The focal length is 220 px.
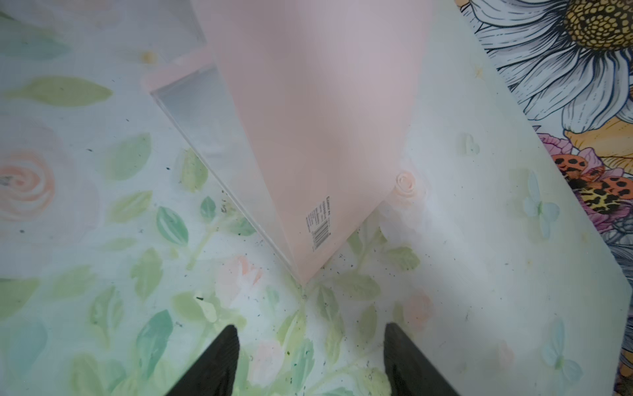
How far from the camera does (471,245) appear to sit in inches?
12.76

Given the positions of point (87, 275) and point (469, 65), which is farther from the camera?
point (469, 65)

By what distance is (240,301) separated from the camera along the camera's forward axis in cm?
20.6

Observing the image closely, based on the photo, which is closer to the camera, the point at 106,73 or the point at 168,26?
the point at 106,73

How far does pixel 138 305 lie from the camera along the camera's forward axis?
0.179 meters

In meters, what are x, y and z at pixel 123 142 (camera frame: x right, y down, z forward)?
(-0.159, -0.051, 0.188)

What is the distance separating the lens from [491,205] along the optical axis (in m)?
0.351

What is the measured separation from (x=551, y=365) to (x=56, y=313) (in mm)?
636

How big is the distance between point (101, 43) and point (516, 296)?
1.937 ft

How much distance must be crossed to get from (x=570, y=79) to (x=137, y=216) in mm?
628

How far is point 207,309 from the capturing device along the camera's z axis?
19.6 centimetres

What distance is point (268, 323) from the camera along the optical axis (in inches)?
8.38

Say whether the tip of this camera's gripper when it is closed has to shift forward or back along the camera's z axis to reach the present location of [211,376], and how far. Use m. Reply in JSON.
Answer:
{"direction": "back", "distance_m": 0.026}

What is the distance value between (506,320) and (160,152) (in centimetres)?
49.5

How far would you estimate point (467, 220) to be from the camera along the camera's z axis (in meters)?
0.326

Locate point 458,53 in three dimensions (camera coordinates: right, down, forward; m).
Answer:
(0.245, -0.236, 0.365)

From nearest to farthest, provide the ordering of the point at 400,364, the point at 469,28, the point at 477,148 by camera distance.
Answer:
the point at 400,364 < the point at 477,148 < the point at 469,28

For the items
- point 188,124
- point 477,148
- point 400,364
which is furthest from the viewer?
point 477,148

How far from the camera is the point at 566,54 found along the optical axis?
34.7cm

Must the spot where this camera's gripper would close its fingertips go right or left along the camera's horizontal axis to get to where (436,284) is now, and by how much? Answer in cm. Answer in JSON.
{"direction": "right", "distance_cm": 16.5}

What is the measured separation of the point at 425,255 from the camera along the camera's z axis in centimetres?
28.6

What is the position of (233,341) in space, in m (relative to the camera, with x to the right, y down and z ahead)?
(-0.030, 0.049, 0.086)

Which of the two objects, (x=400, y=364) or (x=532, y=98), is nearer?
(x=400, y=364)

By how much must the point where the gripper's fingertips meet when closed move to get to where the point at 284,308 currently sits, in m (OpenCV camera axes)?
(-0.027, 0.043, 0.124)

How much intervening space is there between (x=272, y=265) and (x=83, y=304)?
14.5 centimetres

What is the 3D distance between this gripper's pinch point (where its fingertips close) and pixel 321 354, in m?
0.162

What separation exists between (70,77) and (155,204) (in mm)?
115
